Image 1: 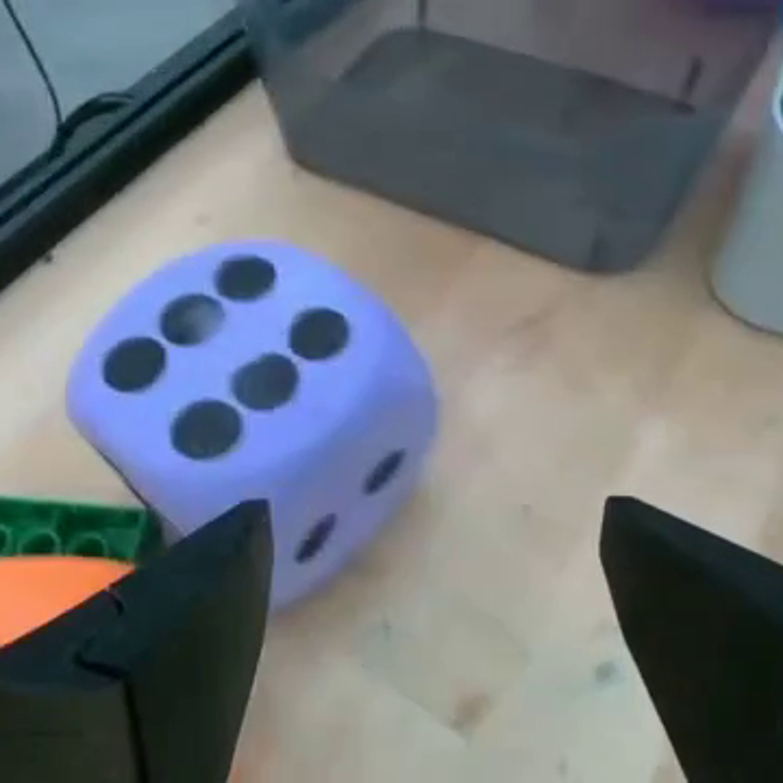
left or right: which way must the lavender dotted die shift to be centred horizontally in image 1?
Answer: right
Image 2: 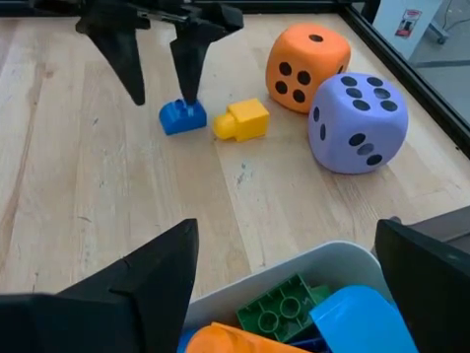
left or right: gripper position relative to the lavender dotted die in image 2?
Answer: left
